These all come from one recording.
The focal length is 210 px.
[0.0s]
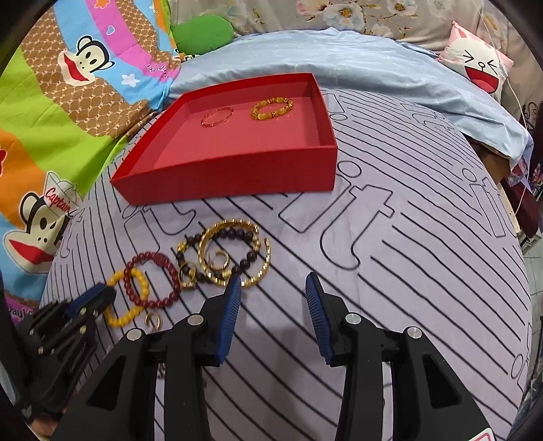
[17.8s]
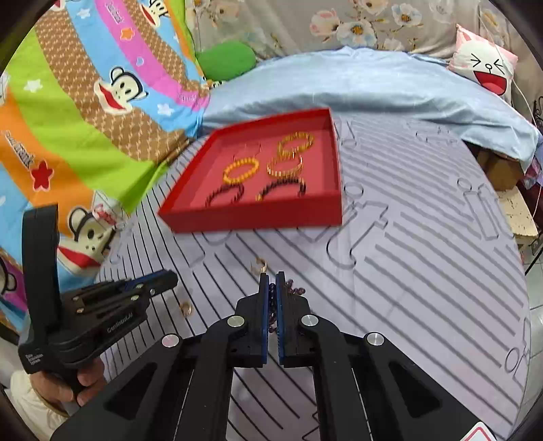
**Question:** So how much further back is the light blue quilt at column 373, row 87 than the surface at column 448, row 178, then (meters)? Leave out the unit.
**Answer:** 0.190

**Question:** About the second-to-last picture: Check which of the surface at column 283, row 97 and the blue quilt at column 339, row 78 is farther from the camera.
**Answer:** blue quilt at column 339, row 78

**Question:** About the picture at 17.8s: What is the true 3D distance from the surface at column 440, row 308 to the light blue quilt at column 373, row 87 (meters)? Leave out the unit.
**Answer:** 0.519

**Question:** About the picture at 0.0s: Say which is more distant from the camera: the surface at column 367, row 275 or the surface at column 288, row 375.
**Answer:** surface at column 367, row 275

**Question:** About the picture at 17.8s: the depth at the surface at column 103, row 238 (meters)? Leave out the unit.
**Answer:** 0.374

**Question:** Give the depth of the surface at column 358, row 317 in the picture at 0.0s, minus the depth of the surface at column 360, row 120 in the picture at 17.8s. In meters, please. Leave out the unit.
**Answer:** -0.284

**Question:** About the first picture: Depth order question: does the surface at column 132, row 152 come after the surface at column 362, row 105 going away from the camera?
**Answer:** no

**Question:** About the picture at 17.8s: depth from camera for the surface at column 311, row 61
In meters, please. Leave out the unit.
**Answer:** 0.784

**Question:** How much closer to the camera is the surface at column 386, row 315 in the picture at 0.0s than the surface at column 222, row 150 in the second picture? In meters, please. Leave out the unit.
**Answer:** 0.303

